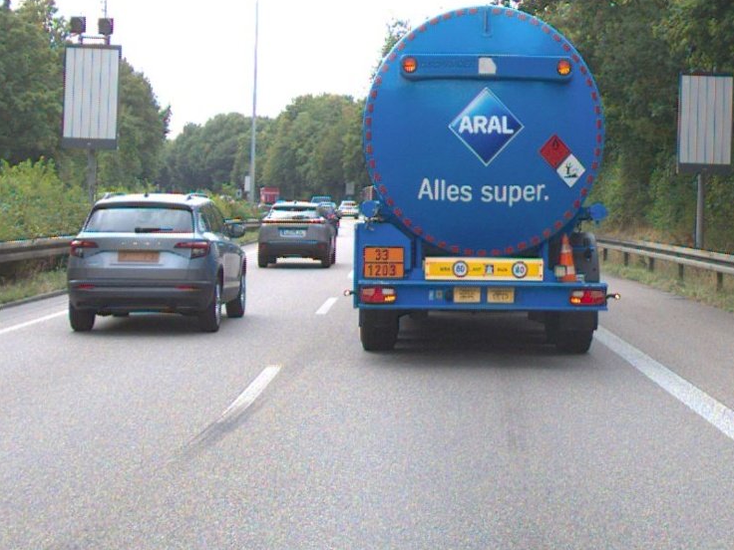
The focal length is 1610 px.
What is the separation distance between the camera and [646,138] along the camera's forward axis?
189 ft

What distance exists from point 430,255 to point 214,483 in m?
7.33

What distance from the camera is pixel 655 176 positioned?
59.1 meters

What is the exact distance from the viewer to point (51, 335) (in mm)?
19310

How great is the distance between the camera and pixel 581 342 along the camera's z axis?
53.0 ft

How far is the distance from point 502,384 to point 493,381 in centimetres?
22

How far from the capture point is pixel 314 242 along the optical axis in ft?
125

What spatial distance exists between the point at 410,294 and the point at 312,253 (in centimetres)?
2331

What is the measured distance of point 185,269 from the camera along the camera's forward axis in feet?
59.1

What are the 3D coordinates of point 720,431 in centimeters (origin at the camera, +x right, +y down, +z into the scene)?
(238, 101, 1075)

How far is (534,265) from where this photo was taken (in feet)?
48.4

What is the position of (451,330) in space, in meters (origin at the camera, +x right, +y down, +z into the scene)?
(1.05, 0.66, 20.10)

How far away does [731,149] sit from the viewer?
38045mm

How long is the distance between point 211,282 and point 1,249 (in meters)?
7.75

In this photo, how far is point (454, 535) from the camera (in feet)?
24.4

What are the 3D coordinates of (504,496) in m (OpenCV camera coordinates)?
(0.70, 1.08, 8.27)

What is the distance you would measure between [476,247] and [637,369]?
187 cm

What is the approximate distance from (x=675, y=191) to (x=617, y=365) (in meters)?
40.4
